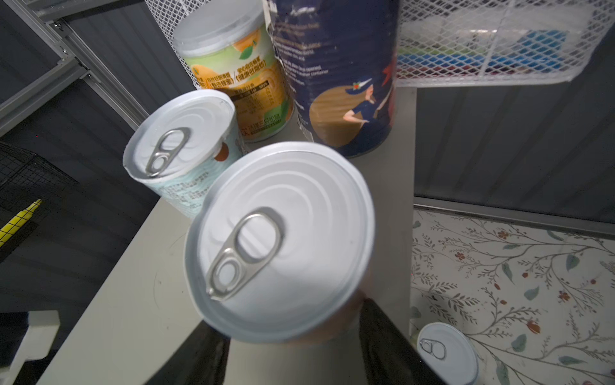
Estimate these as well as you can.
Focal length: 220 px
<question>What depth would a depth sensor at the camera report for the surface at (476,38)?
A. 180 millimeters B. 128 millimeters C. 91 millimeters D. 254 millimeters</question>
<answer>A</answer>
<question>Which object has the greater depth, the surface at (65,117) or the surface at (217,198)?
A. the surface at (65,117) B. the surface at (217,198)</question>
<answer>A</answer>
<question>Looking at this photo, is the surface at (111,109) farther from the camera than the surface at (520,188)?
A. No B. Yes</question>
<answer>B</answer>
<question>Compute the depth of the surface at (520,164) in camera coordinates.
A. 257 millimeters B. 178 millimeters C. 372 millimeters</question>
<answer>C</answer>
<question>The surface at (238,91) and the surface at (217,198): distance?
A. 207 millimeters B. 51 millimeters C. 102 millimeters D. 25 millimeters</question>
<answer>C</answer>
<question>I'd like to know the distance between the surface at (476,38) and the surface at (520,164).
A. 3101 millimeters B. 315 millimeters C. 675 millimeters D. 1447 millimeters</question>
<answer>B</answer>
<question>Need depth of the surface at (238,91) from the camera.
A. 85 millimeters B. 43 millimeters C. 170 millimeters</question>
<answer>C</answer>
